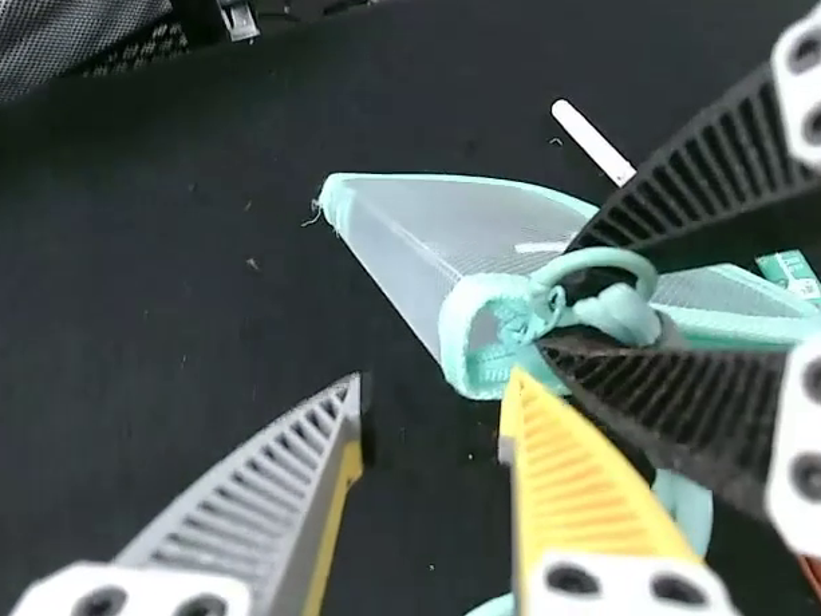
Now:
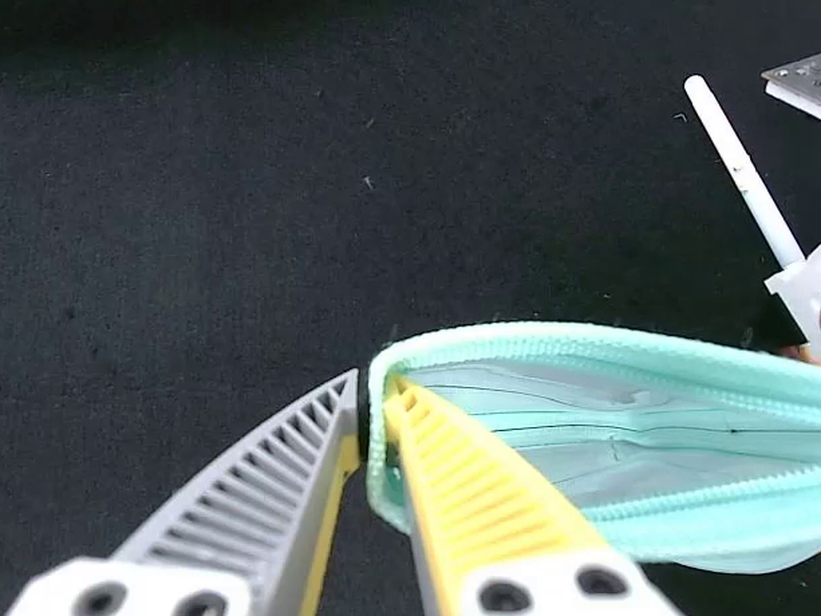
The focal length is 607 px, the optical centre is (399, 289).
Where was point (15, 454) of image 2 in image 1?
out of view
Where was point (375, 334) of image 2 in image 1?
hidden
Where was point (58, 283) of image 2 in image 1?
out of view
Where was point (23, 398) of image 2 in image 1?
out of view
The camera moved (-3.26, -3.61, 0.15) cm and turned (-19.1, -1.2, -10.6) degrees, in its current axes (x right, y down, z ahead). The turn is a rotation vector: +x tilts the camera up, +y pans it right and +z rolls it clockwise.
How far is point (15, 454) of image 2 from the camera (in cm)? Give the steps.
Same point in image 1: out of view, so can't triangulate
Estimated depth: about 28.4 cm
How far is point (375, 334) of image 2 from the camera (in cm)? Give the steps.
Same point in image 1: hidden, so can't triangulate
Estimated depth: about 29.1 cm
